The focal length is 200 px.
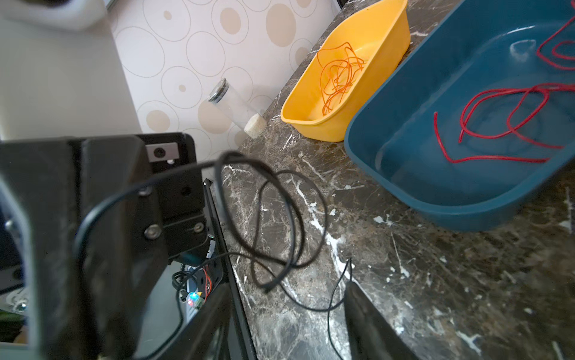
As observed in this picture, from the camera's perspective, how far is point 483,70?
0.23 m

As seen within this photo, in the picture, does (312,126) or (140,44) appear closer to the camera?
(312,126)

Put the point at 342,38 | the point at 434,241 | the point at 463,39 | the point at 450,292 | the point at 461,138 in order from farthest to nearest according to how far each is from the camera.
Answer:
1. the point at 342,38
2. the point at 463,39
3. the point at 461,138
4. the point at 434,241
5. the point at 450,292

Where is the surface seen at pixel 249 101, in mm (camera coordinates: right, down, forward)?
(-126, -237, 665)

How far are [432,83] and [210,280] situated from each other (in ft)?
1.46

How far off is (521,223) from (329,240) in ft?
0.56

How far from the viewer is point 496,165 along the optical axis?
180 mm

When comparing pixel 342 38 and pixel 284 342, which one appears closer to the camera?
pixel 284 342

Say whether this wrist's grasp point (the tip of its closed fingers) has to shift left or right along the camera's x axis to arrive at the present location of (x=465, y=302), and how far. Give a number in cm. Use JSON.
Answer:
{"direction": "right", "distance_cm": 13.9}

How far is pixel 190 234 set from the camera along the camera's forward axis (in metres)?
0.13

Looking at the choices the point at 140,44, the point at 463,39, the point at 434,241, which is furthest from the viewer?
the point at 140,44

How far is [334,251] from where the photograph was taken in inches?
9.78

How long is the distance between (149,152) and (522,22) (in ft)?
1.23

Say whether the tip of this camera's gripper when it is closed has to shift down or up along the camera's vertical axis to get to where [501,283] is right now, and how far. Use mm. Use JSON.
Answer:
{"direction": "down", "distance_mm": 22}

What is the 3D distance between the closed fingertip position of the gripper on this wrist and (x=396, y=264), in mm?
153

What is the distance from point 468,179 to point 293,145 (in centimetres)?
29.5

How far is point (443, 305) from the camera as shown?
162mm

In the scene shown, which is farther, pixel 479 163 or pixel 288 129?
pixel 288 129

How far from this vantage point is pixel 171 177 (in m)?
0.12

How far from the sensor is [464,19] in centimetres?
22.4

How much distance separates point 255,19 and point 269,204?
0.53m

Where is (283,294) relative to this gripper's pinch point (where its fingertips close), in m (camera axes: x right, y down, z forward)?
(-0.004, 0.094, 0.174)

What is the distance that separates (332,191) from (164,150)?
0.23 m

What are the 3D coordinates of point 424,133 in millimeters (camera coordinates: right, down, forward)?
(164, -49, 240)

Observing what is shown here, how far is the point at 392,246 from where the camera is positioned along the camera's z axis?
0.21 m

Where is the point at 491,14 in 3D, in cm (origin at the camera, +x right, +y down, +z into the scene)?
(22.5, -16.9, 22.2)

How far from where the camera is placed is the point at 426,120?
0.25 m
